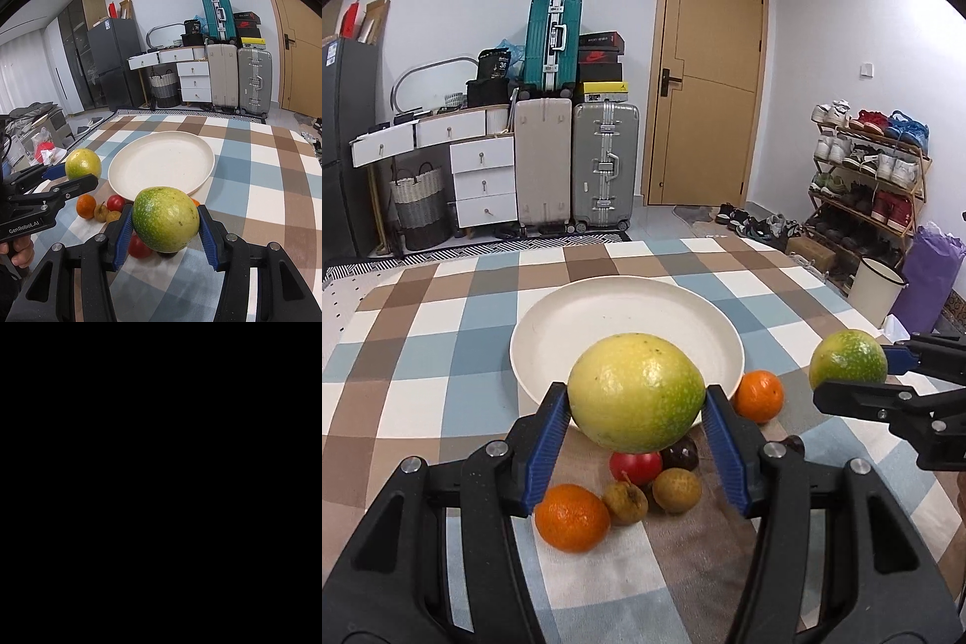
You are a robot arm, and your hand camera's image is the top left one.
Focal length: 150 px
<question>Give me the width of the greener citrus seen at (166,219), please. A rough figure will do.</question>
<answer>roughly 5 cm</answer>
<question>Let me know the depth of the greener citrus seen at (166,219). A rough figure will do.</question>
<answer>roughly 9 cm</answer>
